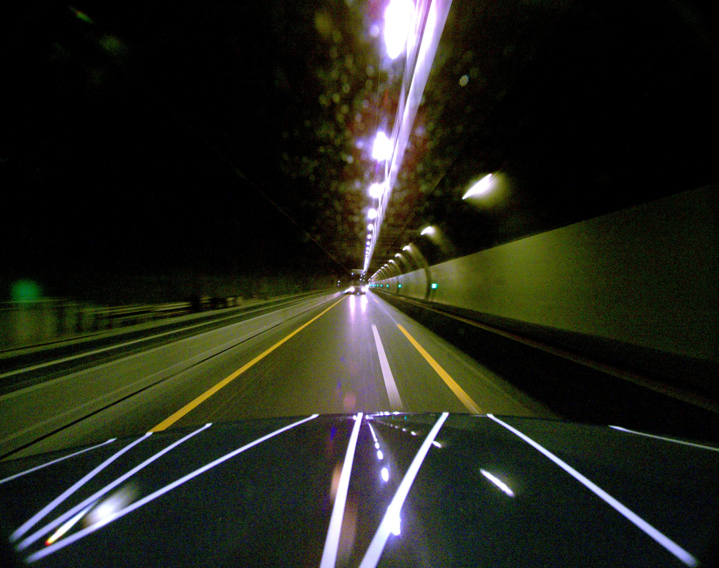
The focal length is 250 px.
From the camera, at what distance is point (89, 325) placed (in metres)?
8.54

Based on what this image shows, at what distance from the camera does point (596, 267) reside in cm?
644

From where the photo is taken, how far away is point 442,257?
1786cm

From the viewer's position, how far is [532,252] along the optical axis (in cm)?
871

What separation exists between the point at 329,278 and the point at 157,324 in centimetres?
6551

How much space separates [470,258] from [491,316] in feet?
11.9

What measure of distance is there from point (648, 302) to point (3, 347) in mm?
15282

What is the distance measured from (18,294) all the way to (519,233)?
1663 centimetres

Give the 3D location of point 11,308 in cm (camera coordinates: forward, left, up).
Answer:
(668, 924, -57)

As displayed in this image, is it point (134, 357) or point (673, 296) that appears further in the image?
point (134, 357)

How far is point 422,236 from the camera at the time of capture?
60.9 ft

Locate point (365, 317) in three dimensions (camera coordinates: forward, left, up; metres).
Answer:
(12.74, -0.24, -1.52)

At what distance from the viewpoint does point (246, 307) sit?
64.5ft

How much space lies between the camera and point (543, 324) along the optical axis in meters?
8.18

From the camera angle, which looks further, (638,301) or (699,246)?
(638,301)

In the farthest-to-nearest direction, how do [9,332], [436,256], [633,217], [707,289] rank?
[436,256] → [9,332] → [633,217] → [707,289]

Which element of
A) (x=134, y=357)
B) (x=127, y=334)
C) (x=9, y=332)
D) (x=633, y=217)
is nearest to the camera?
(x=633, y=217)

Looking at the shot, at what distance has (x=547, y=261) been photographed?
26.7ft

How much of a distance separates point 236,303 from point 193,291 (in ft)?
9.56

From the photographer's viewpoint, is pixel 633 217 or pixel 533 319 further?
pixel 533 319

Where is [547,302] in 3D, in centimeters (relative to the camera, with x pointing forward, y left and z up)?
(821, -607, -52)

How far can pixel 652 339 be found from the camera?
5100 millimetres

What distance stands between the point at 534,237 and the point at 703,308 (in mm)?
4446
